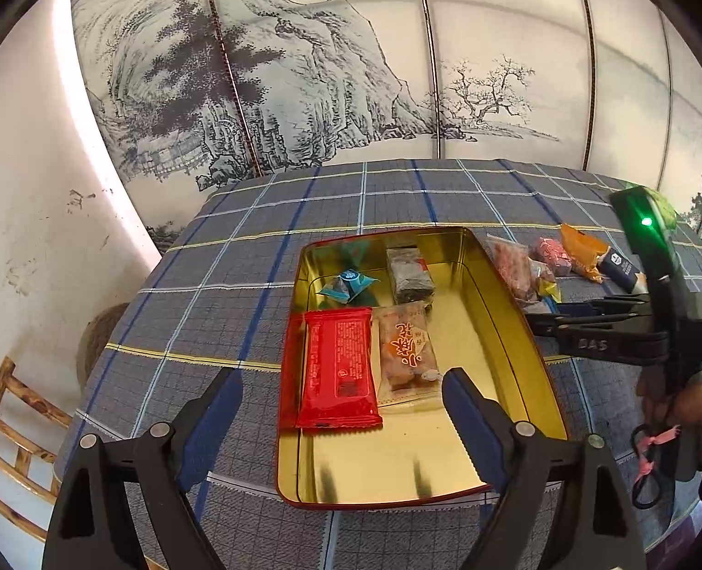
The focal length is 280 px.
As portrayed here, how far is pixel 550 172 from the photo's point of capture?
1.647 feet

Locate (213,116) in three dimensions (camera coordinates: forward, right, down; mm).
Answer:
(584, -358, -449)

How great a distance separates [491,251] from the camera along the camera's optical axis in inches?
11.78

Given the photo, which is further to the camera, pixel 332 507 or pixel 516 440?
pixel 332 507

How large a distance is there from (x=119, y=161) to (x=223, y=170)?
0.394 meters

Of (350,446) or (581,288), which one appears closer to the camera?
(350,446)

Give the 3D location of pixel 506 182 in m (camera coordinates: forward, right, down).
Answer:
(0.464, 0.302, -0.201)

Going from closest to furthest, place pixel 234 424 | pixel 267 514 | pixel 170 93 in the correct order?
pixel 267 514 < pixel 234 424 < pixel 170 93

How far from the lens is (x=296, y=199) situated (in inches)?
19.44

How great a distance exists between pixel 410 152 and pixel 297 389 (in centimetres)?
68.1

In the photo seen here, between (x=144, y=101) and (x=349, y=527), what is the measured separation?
3.155 feet

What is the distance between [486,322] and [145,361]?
0.368 meters

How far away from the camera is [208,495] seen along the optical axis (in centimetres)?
15.3

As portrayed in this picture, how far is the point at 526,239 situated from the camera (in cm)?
32.9

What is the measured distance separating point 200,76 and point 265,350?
710 mm

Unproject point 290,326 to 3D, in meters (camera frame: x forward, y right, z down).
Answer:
(0.215, -0.047, 0.032)

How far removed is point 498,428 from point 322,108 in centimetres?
73.2

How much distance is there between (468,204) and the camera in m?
0.408

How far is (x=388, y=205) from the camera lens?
42.9 centimetres

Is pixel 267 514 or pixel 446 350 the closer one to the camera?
pixel 267 514

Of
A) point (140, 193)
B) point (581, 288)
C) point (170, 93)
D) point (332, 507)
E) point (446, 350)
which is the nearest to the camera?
point (332, 507)

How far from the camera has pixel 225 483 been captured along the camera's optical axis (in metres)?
0.162

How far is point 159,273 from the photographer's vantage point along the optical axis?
0.389 metres
